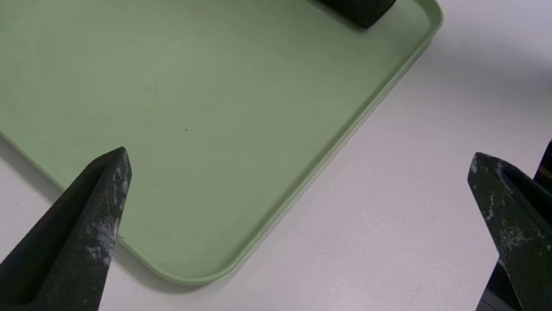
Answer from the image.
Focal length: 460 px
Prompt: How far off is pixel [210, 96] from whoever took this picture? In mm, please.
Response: 332 millimetres

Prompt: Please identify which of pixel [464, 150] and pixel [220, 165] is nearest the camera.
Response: pixel [220, 165]

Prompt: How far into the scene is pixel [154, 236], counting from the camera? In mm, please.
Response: 265 millimetres

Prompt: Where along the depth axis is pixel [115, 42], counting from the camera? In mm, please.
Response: 333 millimetres

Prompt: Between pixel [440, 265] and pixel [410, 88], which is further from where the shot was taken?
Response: pixel [410, 88]

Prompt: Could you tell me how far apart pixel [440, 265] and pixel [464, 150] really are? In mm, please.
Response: 112 millimetres

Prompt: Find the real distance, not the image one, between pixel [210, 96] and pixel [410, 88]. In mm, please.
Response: 178 millimetres

